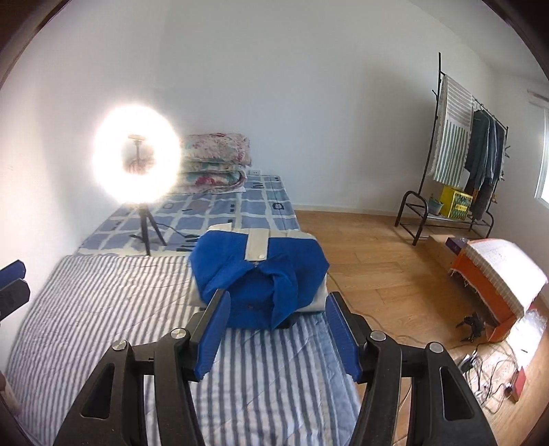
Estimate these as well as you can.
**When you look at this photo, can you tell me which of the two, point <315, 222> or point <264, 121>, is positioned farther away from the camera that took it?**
Point <315, 222>

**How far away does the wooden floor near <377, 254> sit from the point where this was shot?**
1.35 m

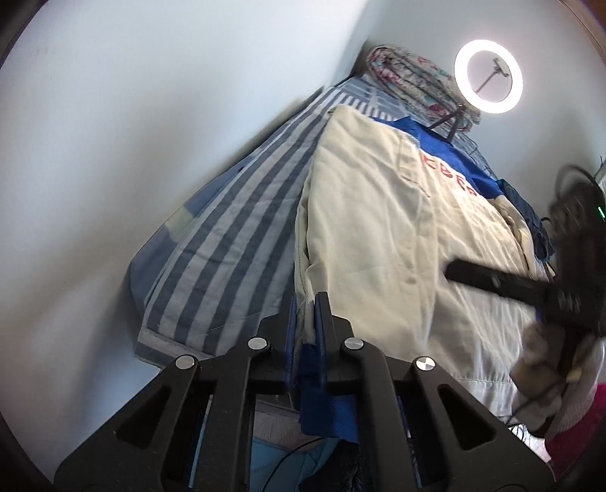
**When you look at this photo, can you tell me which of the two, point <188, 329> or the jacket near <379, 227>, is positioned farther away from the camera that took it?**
The jacket near <379, 227>

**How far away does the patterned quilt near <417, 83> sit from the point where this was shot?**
0.97 m

